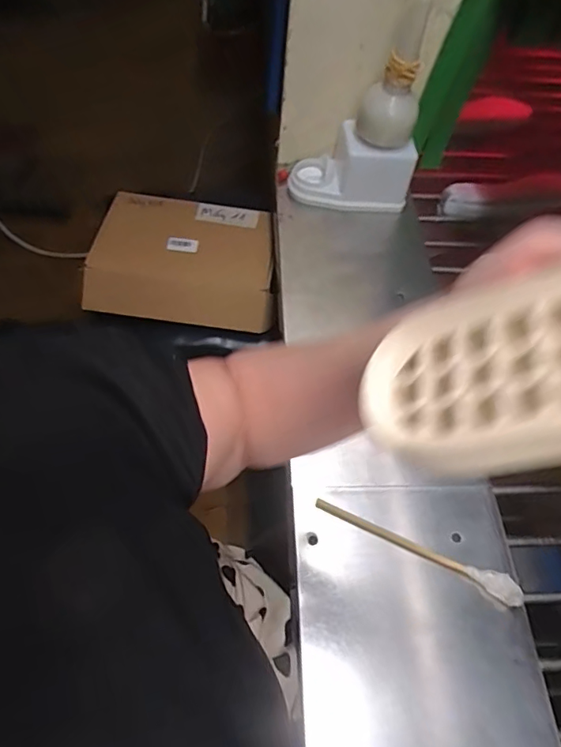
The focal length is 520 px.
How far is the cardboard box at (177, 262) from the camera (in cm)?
86.7
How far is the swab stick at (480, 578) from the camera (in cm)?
55.6
